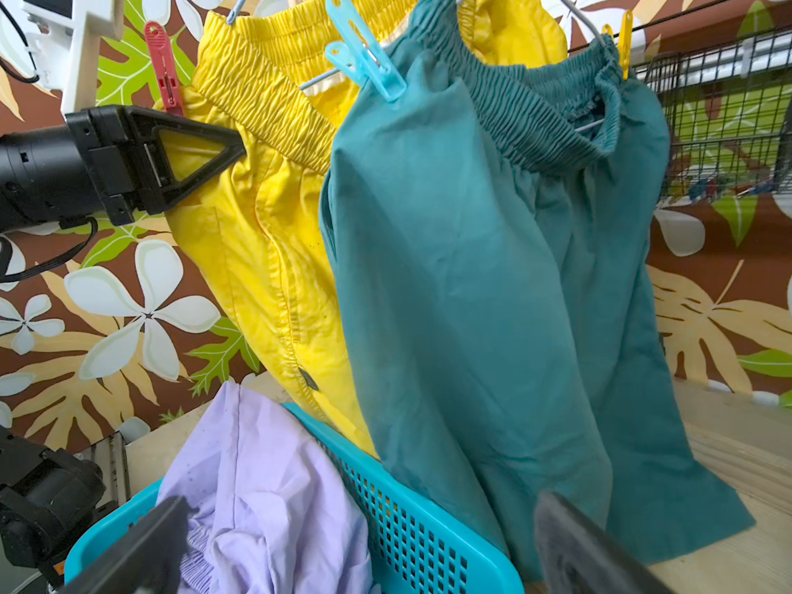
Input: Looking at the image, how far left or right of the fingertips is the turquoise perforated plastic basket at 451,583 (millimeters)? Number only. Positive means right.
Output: 71
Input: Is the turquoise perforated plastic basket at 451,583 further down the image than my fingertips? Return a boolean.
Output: true
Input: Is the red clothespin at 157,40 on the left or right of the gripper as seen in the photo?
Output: left
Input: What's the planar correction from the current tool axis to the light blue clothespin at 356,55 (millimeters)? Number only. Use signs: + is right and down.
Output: [-4, -118]
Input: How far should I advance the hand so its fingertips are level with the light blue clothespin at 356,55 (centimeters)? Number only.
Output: 15.8
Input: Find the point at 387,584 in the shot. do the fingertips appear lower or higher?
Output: higher
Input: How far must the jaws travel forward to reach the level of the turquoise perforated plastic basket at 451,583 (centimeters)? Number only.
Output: 9.9
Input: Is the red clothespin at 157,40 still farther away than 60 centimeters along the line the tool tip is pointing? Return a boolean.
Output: false
